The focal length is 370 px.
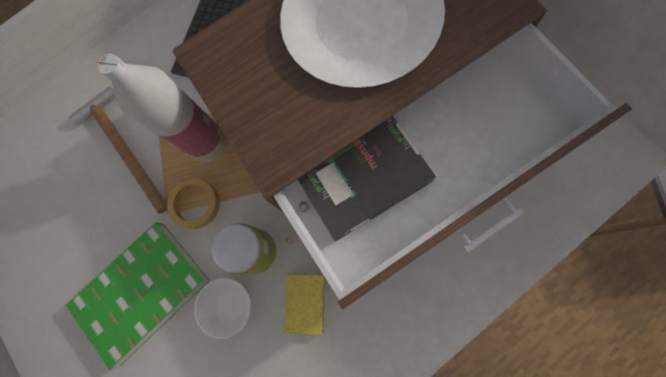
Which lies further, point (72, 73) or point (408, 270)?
point (72, 73)

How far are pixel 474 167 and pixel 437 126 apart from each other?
0.093 metres

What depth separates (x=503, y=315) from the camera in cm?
129.9

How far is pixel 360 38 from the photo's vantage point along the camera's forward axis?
55.4 centimetres

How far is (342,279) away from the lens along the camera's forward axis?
584 millimetres

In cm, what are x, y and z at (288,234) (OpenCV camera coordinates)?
(-8.9, 9.2, 73.2)

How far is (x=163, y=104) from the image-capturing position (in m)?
0.558

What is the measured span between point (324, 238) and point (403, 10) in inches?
14.82

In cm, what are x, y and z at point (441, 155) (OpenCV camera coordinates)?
(18.3, -5.5, 61.3)

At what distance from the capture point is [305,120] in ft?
1.763

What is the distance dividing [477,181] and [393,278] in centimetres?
23.9

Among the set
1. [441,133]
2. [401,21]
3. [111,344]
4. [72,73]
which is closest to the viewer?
[401,21]

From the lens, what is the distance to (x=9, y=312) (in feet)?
2.479

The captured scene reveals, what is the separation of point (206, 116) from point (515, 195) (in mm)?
610

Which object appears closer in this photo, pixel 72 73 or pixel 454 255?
pixel 454 255

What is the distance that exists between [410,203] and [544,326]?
1.022 metres

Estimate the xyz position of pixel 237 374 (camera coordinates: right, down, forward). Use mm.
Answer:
(-178, 347, 682)

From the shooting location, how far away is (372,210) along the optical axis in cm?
58.1

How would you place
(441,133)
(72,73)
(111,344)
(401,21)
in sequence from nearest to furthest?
(401,21), (441,133), (111,344), (72,73)

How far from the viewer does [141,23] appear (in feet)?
2.906

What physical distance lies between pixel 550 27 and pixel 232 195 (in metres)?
0.717

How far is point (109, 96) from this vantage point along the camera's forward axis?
822 mm
